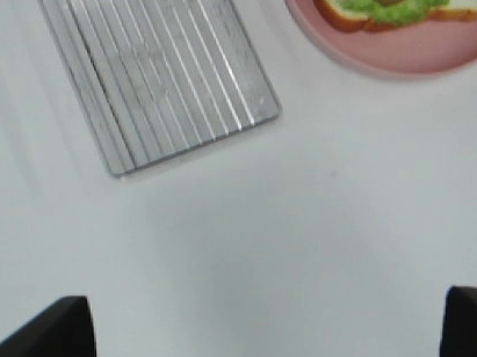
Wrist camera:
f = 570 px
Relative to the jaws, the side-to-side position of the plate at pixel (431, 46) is one hundred forty-four millimetres to the right.
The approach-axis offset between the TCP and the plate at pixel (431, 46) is three hundred eighty-four millimetres.
